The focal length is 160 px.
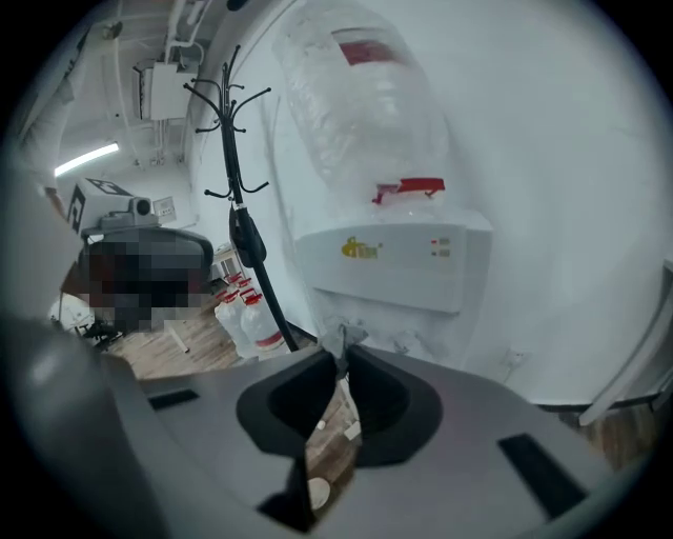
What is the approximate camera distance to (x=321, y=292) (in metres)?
0.32

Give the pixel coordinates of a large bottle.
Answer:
(358, 105)

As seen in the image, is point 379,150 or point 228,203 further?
point 228,203

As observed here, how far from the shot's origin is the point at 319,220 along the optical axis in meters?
0.63

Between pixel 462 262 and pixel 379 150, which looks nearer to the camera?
pixel 462 262

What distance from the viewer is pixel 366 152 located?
194mm

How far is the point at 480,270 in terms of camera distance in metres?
0.13

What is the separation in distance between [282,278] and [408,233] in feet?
3.22

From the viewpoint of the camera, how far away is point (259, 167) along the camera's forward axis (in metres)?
0.76

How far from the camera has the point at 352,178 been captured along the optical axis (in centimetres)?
23.0

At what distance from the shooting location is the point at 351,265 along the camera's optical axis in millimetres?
227

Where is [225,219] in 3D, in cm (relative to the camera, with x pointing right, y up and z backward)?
(-114.7, 48.0, -136.1)

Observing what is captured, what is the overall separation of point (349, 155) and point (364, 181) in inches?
1.80

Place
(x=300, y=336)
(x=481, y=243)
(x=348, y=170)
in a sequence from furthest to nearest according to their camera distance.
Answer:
1. (x=300, y=336)
2. (x=348, y=170)
3. (x=481, y=243)

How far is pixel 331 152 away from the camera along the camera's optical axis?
22.2 centimetres

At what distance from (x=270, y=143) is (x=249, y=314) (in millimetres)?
955

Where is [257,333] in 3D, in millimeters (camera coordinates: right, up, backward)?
(-513, -408, -880)

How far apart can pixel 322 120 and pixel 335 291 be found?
28.4 centimetres

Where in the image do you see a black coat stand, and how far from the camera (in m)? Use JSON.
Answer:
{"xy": [231, 158], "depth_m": 0.500}

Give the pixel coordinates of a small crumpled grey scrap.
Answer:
(339, 339)
